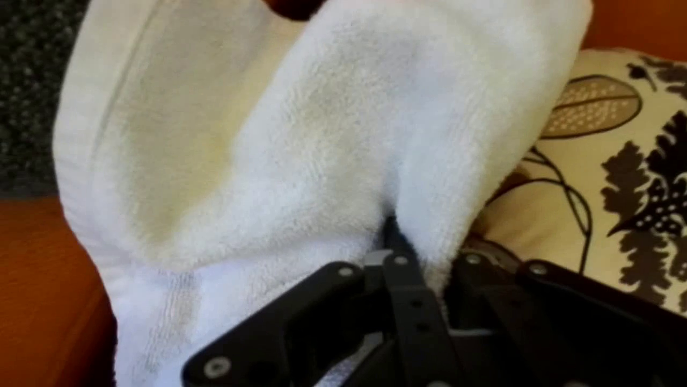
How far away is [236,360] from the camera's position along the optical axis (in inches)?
3.38

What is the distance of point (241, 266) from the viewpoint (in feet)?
0.472

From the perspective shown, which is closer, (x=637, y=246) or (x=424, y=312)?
(x=424, y=312)

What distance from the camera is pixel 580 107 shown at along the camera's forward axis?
279 mm

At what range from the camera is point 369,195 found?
5.93 inches

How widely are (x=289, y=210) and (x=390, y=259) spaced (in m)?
0.040

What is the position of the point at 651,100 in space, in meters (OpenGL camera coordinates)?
(0.219, 0.068, -0.282)

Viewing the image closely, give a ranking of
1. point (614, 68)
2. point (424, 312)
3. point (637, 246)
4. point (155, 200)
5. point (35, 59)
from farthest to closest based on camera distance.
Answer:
point (614, 68) > point (637, 246) > point (155, 200) > point (35, 59) > point (424, 312)

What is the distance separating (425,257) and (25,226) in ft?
0.568

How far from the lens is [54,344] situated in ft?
0.677

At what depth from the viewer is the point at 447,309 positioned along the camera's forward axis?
0.439ft

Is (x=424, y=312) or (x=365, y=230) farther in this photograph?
(x=365, y=230)

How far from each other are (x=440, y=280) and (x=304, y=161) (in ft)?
0.211

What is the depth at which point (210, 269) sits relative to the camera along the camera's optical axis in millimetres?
146

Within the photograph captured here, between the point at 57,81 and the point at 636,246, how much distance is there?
32.3 cm

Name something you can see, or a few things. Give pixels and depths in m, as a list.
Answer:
- towel (321, 178): 0.141 m

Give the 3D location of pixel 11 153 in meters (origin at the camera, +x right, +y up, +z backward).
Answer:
(-0.104, 0.013, -0.122)

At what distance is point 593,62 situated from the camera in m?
0.293
